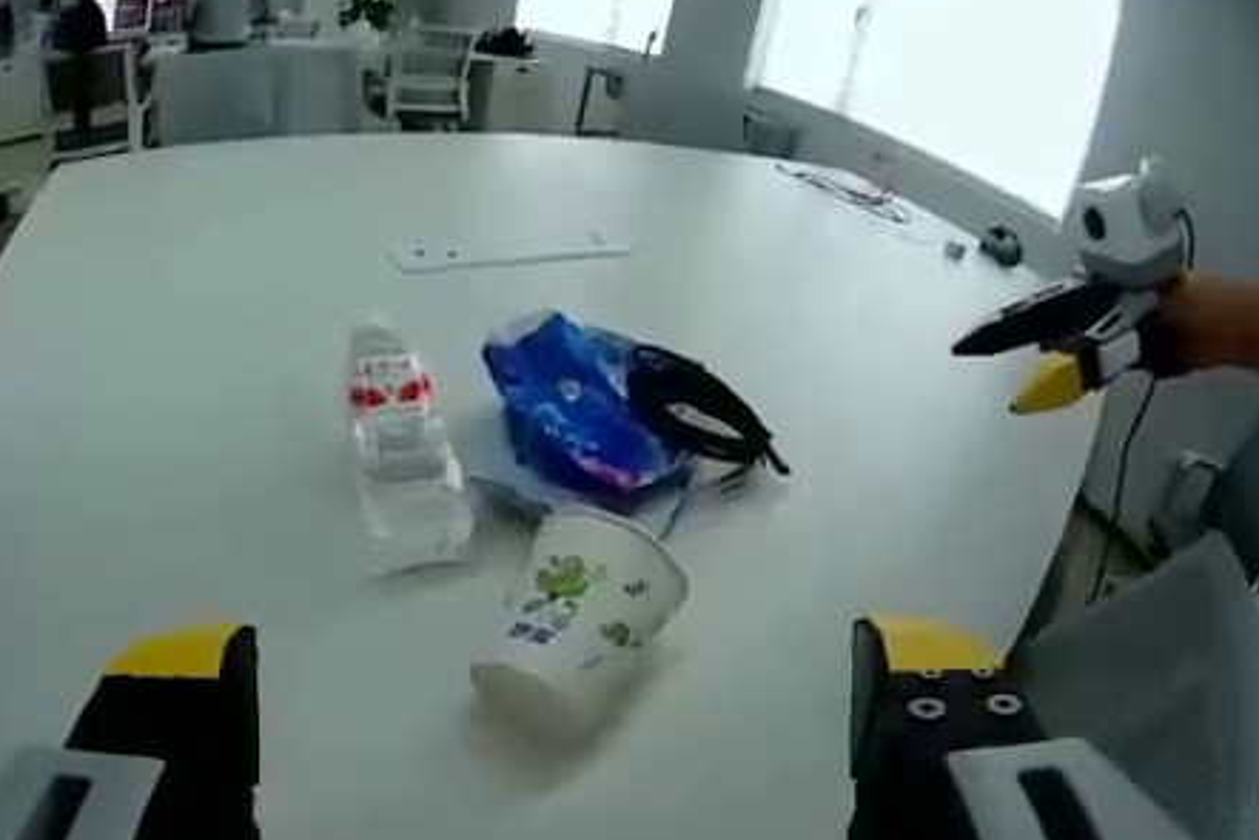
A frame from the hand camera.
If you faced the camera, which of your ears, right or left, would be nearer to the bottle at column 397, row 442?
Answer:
right
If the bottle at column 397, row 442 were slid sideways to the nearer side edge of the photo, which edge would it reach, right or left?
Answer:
left
